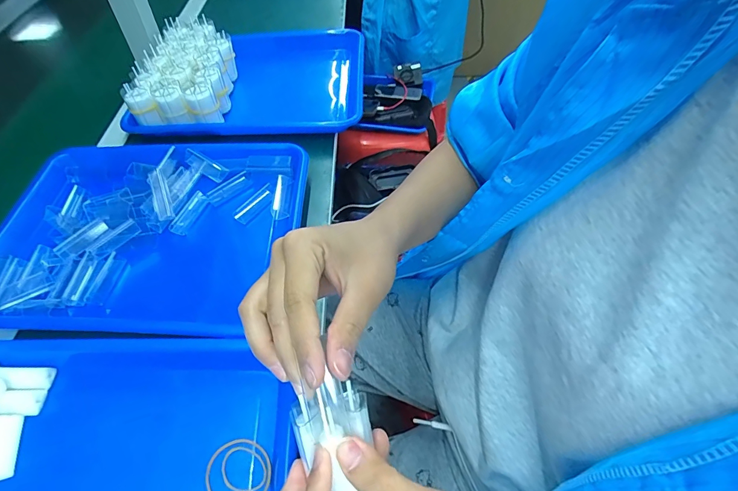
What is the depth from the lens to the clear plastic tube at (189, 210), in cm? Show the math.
Edge pixels: (204, 194), (175, 233)
Physical span parallel to the image plane: about 5.6 cm
Apparent span = sqrt((204 - 175)^2 + (233 - 194)^2) = 49 px
Focal length: about 390 px
Depth = focal length * physical span / apparent span = 390 * 5.6 / 49 = 44.6 cm
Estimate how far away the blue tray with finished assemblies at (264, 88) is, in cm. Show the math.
Edge pixels: (122, 116), (361, 107)
Physical span parallel to the image plane: about 35.7 cm
Apparent span = sqrt((361 - 122)^2 + (116 - 107)^2) = 239 px
Depth = focal length * physical span / apparent span = 390 * 35.7 / 239 = 58.3 cm
